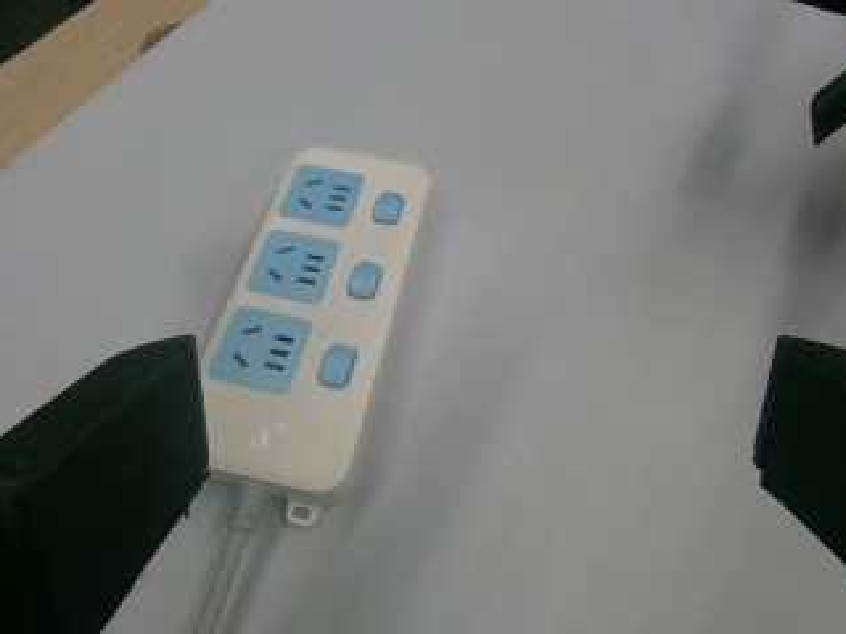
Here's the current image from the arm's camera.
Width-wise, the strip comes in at 7.1 cm.
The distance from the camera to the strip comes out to 24.5 cm.
